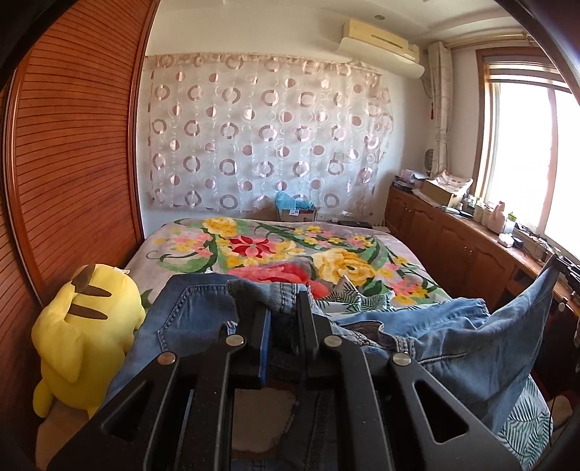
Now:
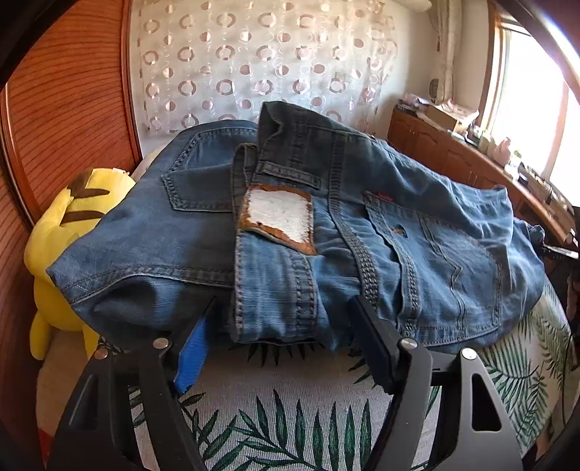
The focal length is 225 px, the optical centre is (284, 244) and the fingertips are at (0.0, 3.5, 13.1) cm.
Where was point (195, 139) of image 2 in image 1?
[185, 294]
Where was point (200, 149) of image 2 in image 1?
[190, 306]
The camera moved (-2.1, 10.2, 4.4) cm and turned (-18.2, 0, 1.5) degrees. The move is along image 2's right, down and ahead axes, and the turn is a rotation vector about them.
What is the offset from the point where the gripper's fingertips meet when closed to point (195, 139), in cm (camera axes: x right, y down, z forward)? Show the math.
Match in image 1: (185, 294)
Lens distortion: too large to triangulate
Depth ≈ 21.9 cm
Right of the camera ≈ -10.1 cm
Down from the camera ≈ -11.9 cm
Offset = (right, down, depth) − fingertips = (-10.1, -11.9, 21.9) − (0.0, 3.5, 13.1) = (-10.1, -15.4, 8.8) cm
Between the fingers? no
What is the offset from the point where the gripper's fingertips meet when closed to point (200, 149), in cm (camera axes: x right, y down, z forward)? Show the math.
Match in image 1: (190, 306)
Lens distortion: too large to triangulate
Depth ≈ 21.1 cm
Right of the camera ≈ -8.9 cm
Down from the camera ≈ -10.0 cm
Offset = (right, down, depth) − fingertips = (-8.9, -10.0, 21.1) − (0.0, 3.5, 13.1) = (-8.9, -13.5, 8.0) cm
Between the fingers? no
